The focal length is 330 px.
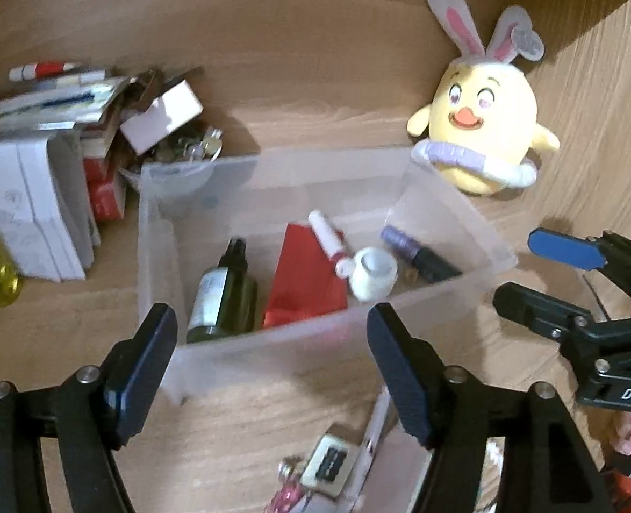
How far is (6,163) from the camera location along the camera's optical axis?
139 mm

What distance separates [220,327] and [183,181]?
0.421ft

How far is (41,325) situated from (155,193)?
148mm

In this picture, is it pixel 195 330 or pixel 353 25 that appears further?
pixel 353 25

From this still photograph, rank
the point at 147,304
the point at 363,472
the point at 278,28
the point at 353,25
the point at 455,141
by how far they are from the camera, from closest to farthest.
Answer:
1. the point at 147,304
2. the point at 363,472
3. the point at 278,28
4. the point at 353,25
5. the point at 455,141

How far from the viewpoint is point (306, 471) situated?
0.16 meters

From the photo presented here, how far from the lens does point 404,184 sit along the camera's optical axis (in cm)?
33.5

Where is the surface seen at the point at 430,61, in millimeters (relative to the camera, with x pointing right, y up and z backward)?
(169, 264, -383)

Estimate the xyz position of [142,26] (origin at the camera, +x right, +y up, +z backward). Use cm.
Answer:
(-16.4, 22.4, -23.1)

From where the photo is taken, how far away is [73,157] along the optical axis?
0.634 ft

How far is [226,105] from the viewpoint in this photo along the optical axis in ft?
1.09

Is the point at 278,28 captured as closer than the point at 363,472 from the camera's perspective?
No

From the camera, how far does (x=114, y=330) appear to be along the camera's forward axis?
0.690ft

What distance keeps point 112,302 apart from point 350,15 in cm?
38.3

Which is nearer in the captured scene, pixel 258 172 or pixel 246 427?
pixel 246 427

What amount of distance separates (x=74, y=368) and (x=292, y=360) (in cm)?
15.7

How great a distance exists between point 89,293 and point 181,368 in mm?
146

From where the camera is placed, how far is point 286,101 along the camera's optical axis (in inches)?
14.19

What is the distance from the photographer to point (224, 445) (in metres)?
0.18

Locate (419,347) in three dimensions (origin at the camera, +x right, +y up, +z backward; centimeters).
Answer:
(2.9, -2.6, -8.7)

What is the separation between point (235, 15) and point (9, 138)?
0.25m

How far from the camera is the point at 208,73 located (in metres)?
0.30

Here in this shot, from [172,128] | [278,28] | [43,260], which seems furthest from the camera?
[278,28]
